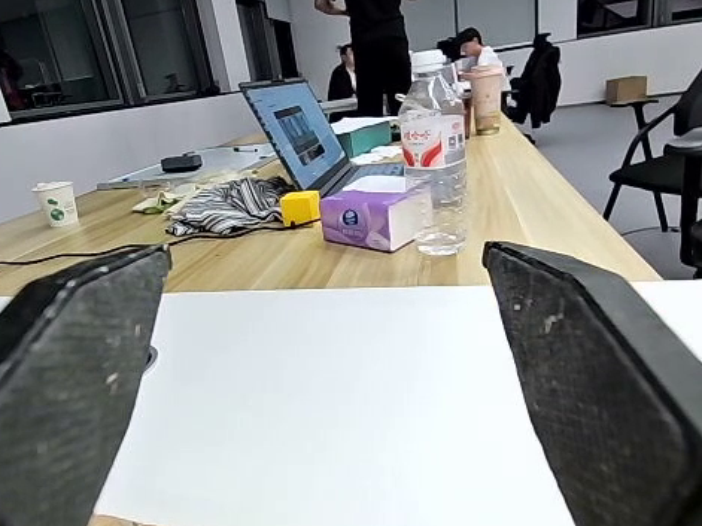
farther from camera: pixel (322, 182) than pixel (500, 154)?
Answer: no
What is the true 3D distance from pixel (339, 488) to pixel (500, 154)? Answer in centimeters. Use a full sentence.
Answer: The distance from pixel (339, 488) to pixel (500, 154) is 95.4 cm.
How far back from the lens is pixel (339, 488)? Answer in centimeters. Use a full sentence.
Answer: The range from the camera to pixel (339, 488) is 24.2 cm.
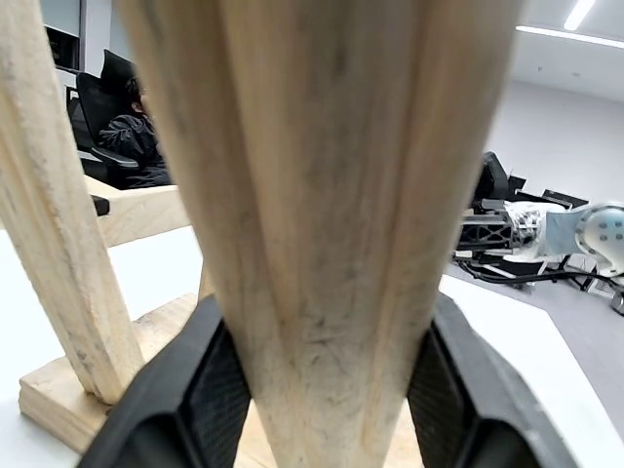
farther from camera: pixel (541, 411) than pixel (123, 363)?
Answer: no
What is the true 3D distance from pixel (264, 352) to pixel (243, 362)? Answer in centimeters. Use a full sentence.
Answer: The distance from pixel (264, 352) to pixel (243, 362) is 0.8 cm.
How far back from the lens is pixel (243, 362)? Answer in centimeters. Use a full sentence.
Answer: The range from the camera to pixel (243, 362) is 7.2 cm.
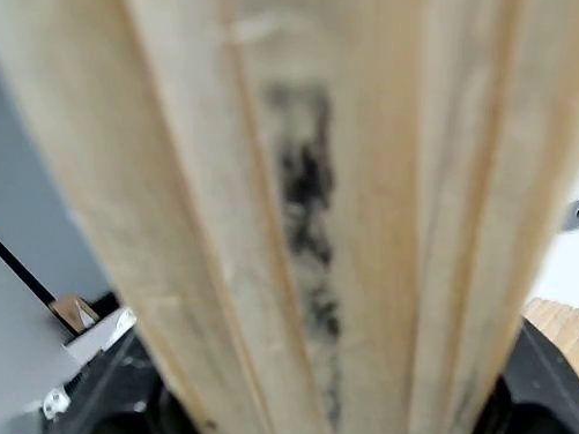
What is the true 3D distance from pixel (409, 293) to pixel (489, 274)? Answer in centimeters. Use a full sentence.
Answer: The distance from pixel (409, 293) to pixel (489, 274) is 1.0 cm.
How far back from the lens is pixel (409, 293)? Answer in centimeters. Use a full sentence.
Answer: The range from the camera to pixel (409, 293) is 4.2 cm.
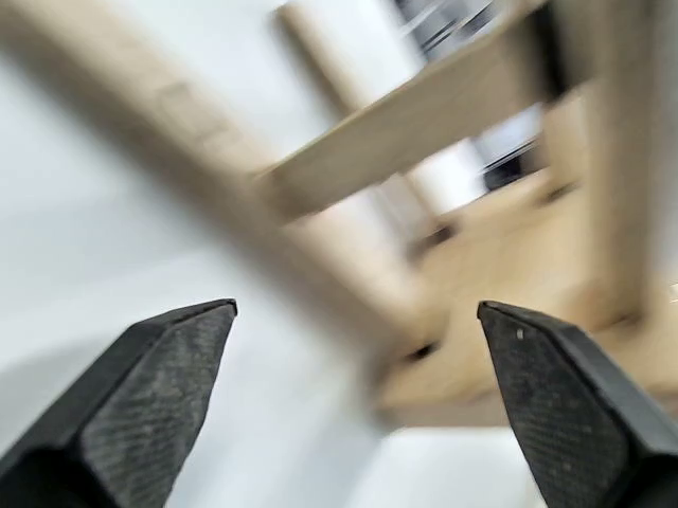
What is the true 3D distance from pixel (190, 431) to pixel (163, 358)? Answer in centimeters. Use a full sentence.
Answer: The distance from pixel (190, 431) to pixel (163, 358) is 2.1 cm.
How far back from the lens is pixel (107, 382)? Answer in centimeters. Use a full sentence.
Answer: The range from the camera to pixel (107, 382) is 5.5 cm.
